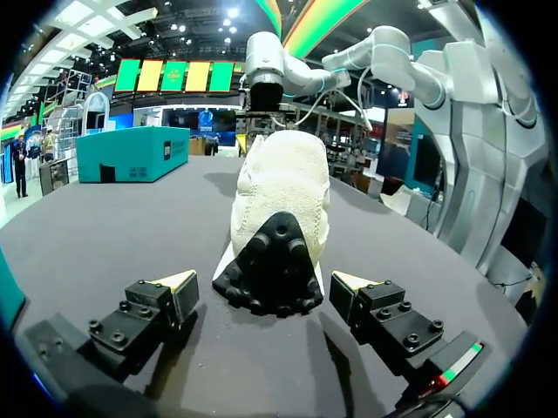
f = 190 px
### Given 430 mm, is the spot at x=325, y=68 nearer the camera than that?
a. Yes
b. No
b

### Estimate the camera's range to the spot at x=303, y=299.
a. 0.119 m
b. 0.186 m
a

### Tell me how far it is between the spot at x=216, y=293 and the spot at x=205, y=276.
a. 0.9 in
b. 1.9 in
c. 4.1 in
a

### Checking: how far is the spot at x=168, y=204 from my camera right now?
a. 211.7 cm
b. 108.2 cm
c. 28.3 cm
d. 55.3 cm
c

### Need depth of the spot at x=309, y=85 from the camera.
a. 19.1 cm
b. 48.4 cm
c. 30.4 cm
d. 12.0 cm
b

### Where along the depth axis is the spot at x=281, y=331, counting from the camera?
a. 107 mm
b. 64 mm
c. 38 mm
a

